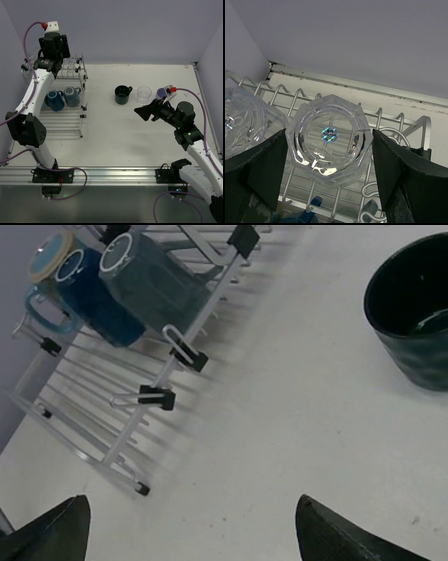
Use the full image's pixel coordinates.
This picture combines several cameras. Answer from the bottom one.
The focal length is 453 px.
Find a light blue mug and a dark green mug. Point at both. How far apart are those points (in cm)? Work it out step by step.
Light blue mug: at (48, 259), depth ≈ 56.7 cm
Dark green mug: at (444, 310), depth ≈ 37.0 cm
Gap in the image plane ≈ 41.0 cm
Depth gap = 56.7 - 37.0 = 19.7 cm
Total distance = sqrt(gap in the image plane^2 + depth gap^2) = sqrt(41.0^2 + 19.7^2) = 45.5 cm
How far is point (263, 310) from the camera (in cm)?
52.5
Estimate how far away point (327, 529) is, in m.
0.113
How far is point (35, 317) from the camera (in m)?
0.642
